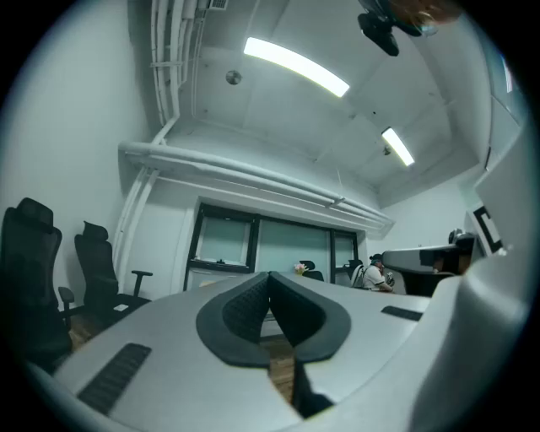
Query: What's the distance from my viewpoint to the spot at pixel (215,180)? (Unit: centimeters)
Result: Roughly 161.0 centimeters from the viewpoint.
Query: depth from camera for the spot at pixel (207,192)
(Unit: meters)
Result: Its depth is about 1.606 meters.
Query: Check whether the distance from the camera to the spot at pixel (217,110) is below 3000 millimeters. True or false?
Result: True
